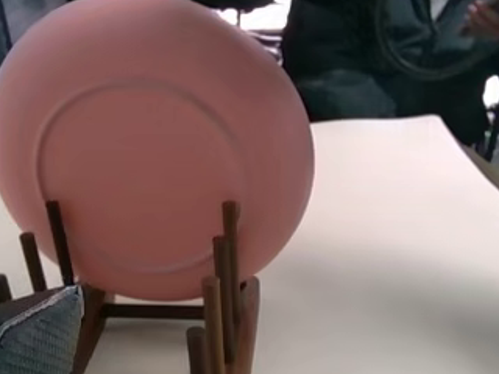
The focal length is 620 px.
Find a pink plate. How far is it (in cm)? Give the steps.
Position in the image: (138, 111)
Endpoints: (14, 46), (283, 246)
Apparent span = √((283 − 14)² + (246 − 46)²) = 335 px
Real span ≈ 18.2 cm
Depth = focal length × real span / apparent span = 620 × 18.2 / 335 = 33.7 cm
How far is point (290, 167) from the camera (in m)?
0.337
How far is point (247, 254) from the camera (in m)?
0.360
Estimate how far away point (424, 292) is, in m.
0.419
